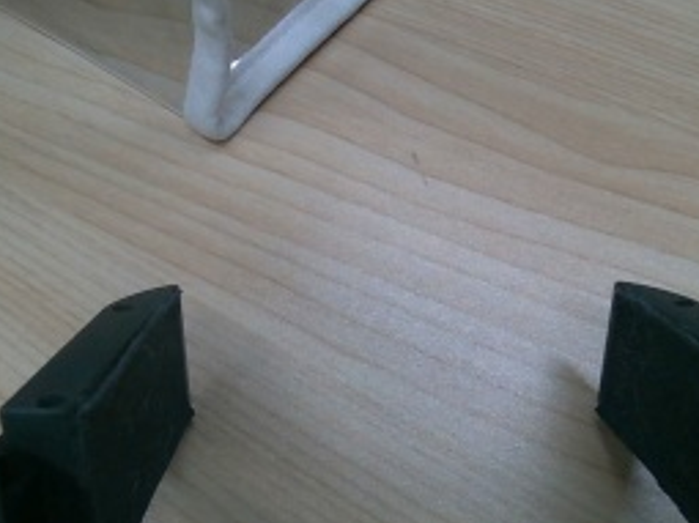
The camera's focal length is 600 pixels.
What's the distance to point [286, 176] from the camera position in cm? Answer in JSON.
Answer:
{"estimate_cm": 13.0}
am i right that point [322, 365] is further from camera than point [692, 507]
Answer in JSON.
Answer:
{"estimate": true}
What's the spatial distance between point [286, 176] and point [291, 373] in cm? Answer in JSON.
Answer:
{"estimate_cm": 4.5}
